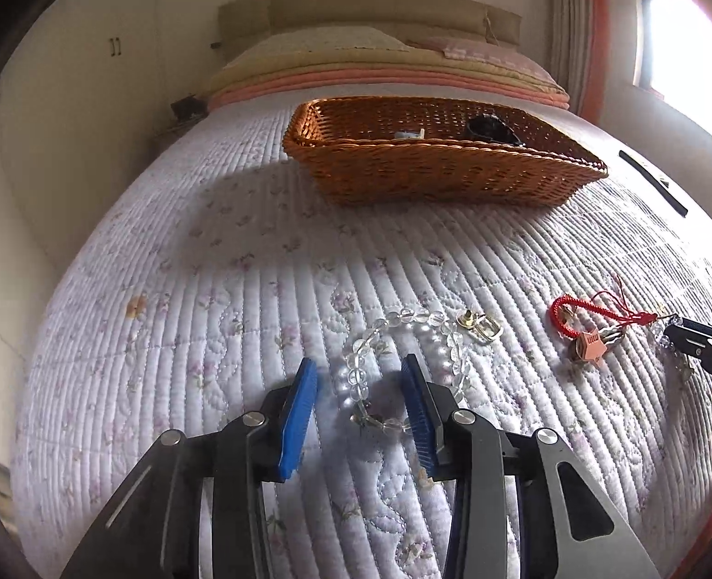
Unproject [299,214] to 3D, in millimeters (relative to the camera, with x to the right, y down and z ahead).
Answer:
(-44, -59, 214)

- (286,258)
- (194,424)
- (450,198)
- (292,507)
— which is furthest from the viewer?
(450,198)

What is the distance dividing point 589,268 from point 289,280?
0.222 metres

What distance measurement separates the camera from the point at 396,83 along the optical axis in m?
0.862

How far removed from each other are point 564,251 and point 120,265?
379 mm

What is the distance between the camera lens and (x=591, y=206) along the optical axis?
0.744ft

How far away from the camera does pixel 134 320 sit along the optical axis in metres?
0.150

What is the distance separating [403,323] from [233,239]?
0.460ft

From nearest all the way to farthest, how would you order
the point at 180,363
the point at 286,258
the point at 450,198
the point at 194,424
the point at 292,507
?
the point at 292,507
the point at 194,424
the point at 180,363
the point at 286,258
the point at 450,198

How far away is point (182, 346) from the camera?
0.136 meters

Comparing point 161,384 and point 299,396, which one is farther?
point 161,384

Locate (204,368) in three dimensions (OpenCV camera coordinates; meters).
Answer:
(-0.078, 0.040, 0.127)

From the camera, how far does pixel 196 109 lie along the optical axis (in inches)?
50.01

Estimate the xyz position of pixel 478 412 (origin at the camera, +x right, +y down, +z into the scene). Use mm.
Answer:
(54, 54, 108)

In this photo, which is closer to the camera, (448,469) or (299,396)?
(448,469)

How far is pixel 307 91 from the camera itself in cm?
76.8

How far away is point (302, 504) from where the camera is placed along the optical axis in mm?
85

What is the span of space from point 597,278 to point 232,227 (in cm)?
29.0

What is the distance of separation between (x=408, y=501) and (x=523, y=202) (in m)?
0.245

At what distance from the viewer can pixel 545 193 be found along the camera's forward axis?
20.2 cm

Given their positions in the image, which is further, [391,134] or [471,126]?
[391,134]

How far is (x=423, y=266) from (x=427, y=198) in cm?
7.4

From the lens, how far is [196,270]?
6.98 inches
